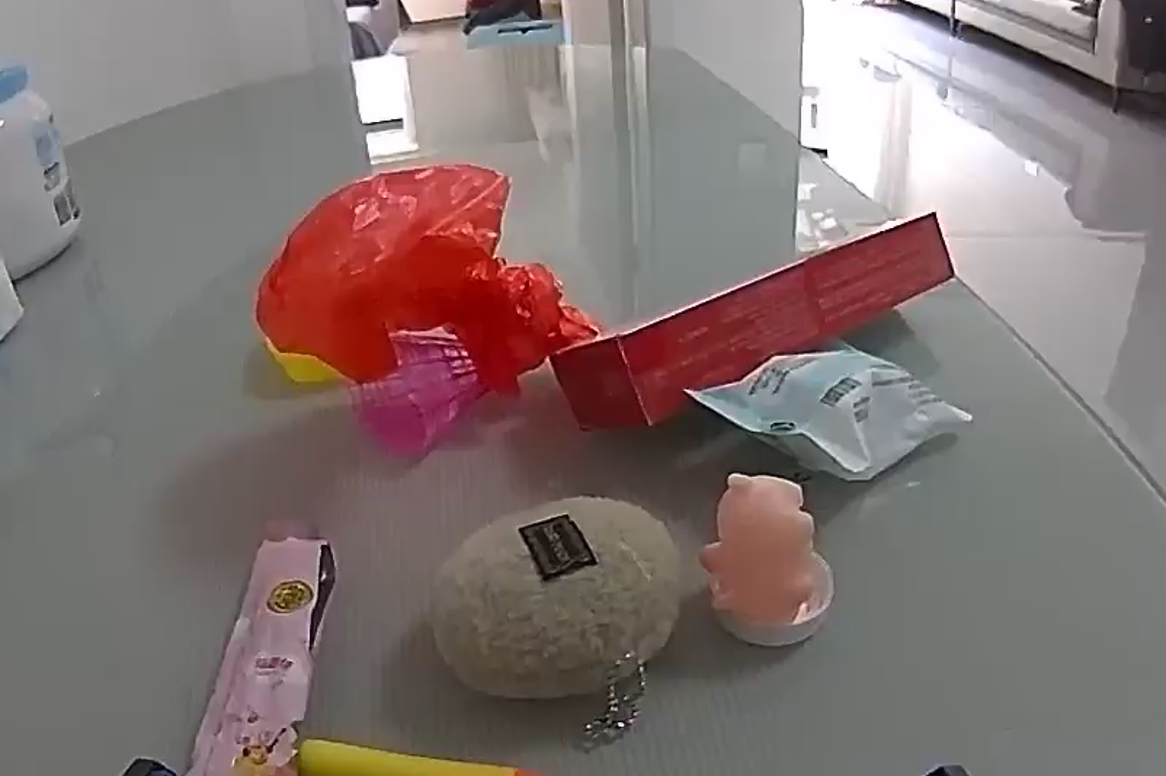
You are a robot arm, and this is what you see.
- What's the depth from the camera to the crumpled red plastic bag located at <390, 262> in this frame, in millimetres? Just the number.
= 281
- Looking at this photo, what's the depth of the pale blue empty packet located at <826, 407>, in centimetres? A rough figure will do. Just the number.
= 31
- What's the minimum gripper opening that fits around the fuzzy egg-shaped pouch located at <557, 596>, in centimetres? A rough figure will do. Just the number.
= 7
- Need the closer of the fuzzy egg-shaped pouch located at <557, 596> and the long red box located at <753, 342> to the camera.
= fuzzy egg-shaped pouch
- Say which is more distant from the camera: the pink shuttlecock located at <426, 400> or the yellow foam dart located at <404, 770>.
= pink shuttlecock
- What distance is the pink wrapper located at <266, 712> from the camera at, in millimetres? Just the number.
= 251
